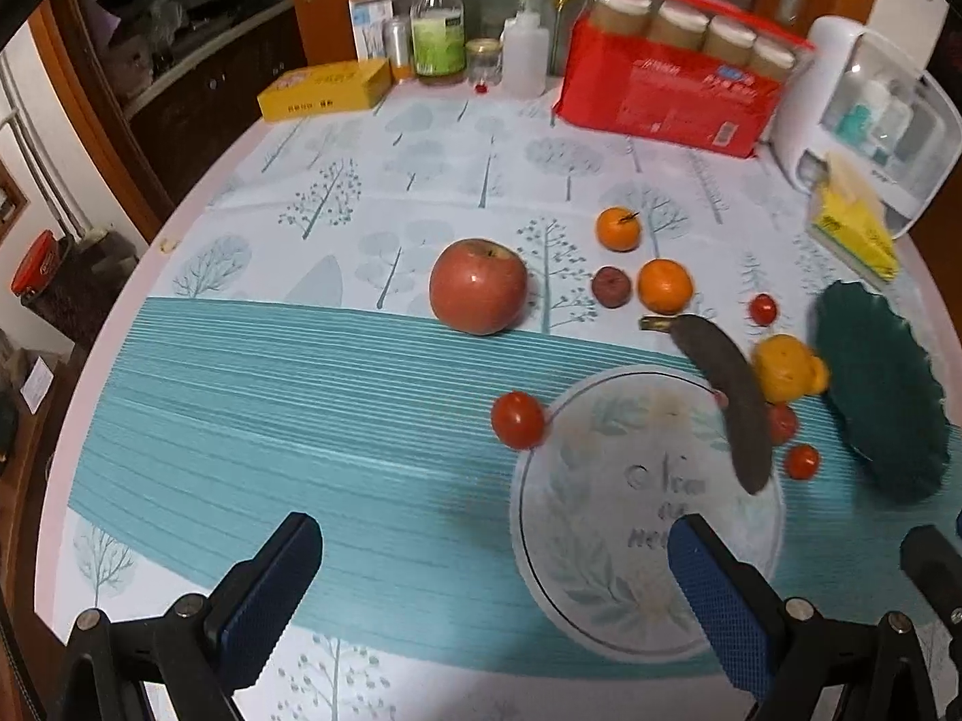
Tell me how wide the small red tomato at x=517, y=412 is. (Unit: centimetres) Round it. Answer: 3 cm
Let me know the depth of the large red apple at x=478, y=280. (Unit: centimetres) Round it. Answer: 26 cm
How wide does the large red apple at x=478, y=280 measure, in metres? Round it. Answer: 0.06 m
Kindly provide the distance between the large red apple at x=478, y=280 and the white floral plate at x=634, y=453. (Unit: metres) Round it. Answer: 0.15 m
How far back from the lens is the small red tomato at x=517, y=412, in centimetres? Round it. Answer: 25 cm
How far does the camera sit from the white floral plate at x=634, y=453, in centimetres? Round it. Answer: 27 cm
